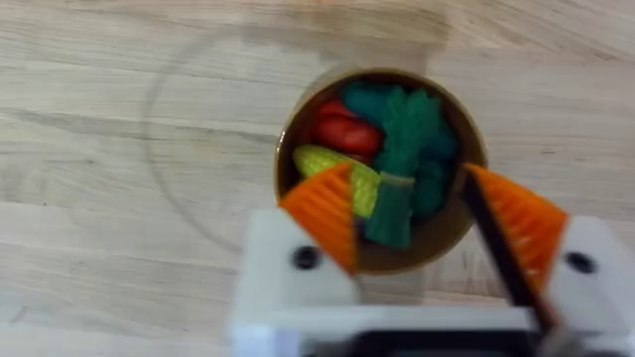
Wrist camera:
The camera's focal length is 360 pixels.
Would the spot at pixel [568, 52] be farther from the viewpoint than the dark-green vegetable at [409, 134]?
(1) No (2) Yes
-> 2
